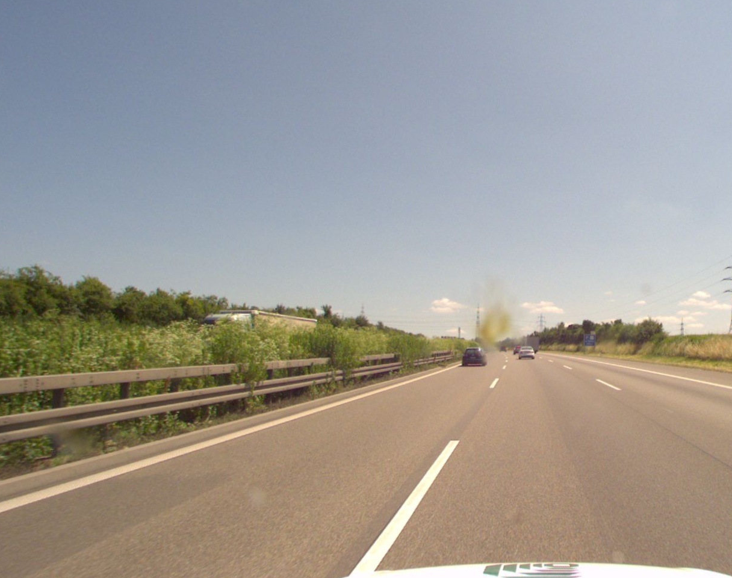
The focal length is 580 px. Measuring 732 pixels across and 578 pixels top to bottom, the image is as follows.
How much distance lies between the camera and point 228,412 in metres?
13.1

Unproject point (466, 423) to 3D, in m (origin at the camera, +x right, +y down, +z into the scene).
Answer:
(1.99, 2.58, 11.16)

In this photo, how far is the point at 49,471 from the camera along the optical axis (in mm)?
7805

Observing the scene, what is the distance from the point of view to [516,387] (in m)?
20.3

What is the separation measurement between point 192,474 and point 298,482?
4.80 feet

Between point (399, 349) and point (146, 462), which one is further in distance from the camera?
point (399, 349)

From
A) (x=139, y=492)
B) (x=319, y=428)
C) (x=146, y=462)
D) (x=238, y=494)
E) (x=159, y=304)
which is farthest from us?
(x=159, y=304)

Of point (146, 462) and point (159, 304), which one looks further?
point (159, 304)

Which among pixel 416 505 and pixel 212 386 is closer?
pixel 416 505

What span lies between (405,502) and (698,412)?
8.72 metres

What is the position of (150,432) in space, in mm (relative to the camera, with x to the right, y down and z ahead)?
(-3233, 2286, 10359)

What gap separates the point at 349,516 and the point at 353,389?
1429cm

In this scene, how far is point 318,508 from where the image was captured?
5.63 meters

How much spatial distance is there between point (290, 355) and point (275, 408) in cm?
365

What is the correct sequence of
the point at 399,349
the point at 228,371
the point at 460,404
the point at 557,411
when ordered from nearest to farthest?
the point at 557,411 → the point at 228,371 → the point at 460,404 → the point at 399,349

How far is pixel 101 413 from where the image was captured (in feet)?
31.4

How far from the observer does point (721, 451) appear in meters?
6.97

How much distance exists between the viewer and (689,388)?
17403mm

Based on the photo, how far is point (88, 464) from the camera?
27.3 ft

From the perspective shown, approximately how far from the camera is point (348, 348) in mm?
20676

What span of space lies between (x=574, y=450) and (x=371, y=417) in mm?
5766

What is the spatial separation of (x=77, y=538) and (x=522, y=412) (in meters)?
9.34

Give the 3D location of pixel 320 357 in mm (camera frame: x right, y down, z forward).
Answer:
(-1208, 2136, 19004)
